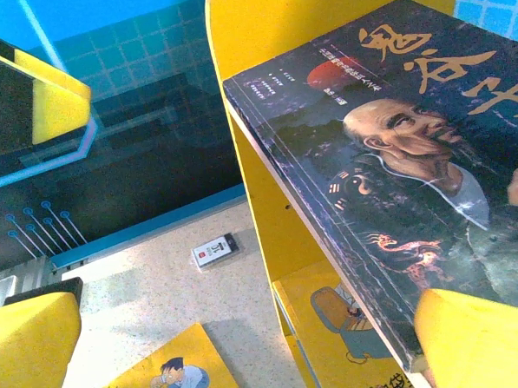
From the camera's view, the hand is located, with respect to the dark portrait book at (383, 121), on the left.
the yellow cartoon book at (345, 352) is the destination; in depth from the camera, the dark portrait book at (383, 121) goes farther
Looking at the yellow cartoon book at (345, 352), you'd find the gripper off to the left in this shot.
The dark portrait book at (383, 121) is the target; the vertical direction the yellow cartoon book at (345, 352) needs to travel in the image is up.
